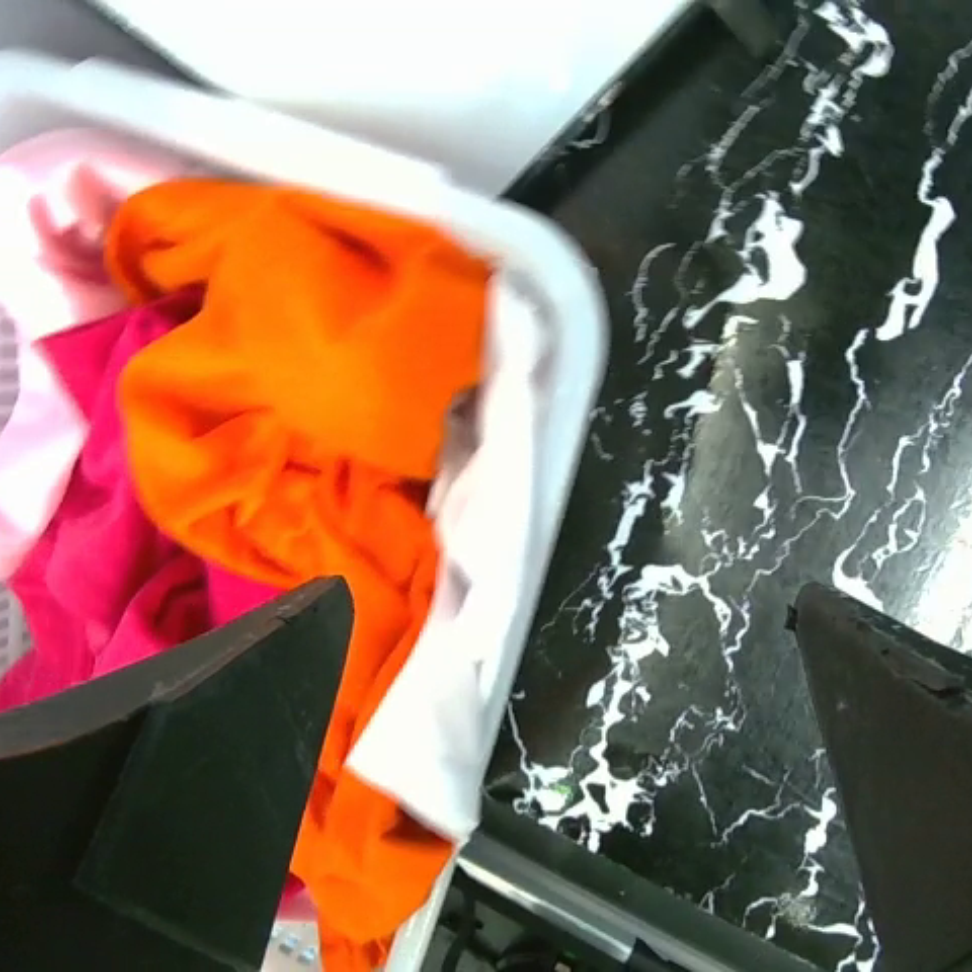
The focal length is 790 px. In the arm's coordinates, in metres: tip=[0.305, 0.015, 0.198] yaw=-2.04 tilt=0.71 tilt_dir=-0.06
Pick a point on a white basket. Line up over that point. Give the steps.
White basket: pixel (17, 96)
Where the gripper would land: (727, 444)
Error right in the image ≈ -0.241 m
Error up in the image ≈ 0.123 m
Image right, in the arm's axes = (cos(yaw), sin(yaw)) = (cos(-2.04), sin(-2.04)) = (-0.452, -0.892)
Image up, in the arm's axes = (-sin(yaw), cos(yaw)) = (0.892, -0.452)
Move = error right · image right + error up · image up = -0.241 · (-0.452, -0.892) + 0.123 · (0.892, -0.452) = (0.219, 0.159) m
New position = tip + move = (0.305, 0.015) + (0.219, 0.159) = (0.524, 0.174) m
Distance to move = √(0.219² + 0.159²) = 0.271 m
Lined up to begin with (within 0.02 m)? 0.271 ≥ 0.02, so no
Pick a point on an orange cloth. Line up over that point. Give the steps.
Orange cloth: pixel (286, 414)
Where the gripper would land: (727, 444)
Error right in the image ≈ -0.118 m
Error up in the image ≈ 0.020 m
Image right, in the arm's axes = (cos(yaw), sin(yaw)) = (cos(-2.04), sin(-2.04)) = (-0.452, -0.892)
Image up, in the arm's axes = (-sin(yaw), cos(yaw)) = (0.892, -0.452)
Move = error right · image right + error up · image up = -0.118 · (-0.452, -0.892) + 0.020 · (0.892, -0.452) = (0.071, 0.096) m
New position = tip + move = (0.305, 0.015) + (0.071, 0.096) = (0.376, 0.111) m
Distance to move = √(0.071² + 0.096²) = 0.119 m
Lined up to begin with (within 0.02 m)? 0.119 ≥ 0.02, so no
